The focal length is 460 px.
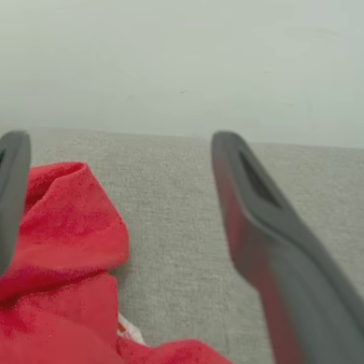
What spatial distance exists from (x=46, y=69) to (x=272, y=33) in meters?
0.29

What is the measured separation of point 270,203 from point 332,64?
1.814 ft

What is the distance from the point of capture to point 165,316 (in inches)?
10.16

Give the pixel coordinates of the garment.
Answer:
(70, 312)

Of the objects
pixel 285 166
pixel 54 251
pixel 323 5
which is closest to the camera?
pixel 54 251

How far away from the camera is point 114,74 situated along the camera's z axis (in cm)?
58.1

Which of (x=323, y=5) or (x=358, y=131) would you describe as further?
(x=358, y=131)

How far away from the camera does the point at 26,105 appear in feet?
1.96

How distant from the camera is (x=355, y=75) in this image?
598mm

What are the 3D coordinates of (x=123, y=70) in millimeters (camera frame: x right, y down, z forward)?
(-76, -146, 578)

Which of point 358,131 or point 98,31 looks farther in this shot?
point 358,131

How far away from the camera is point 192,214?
33.5 cm

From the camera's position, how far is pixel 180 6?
538mm

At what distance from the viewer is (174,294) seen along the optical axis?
0.888ft

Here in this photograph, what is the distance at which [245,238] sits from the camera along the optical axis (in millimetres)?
86

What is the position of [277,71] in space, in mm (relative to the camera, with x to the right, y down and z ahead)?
(121, -142, 591)

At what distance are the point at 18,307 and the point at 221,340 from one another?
0.348 ft

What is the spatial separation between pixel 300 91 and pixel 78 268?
1.505 ft
